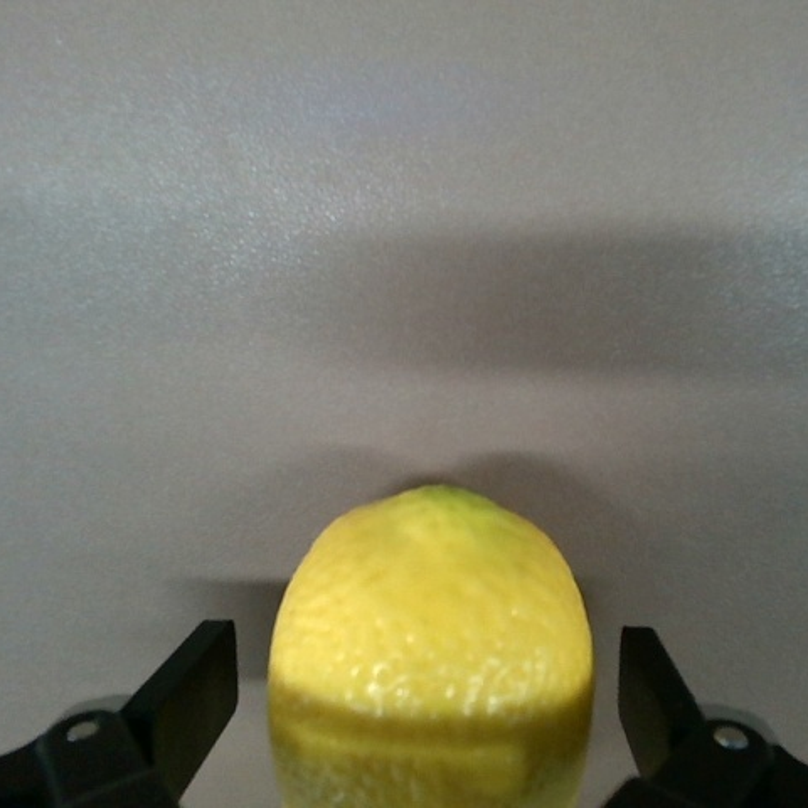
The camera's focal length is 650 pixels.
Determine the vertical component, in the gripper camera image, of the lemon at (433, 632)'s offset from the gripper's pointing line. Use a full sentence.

The gripper's vertical error to the lemon at (433, 632), expressed in its own frame, is 32 millimetres up.

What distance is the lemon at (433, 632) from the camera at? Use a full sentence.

Measured from the camera, the lemon at (433, 632) is 103 millimetres away.

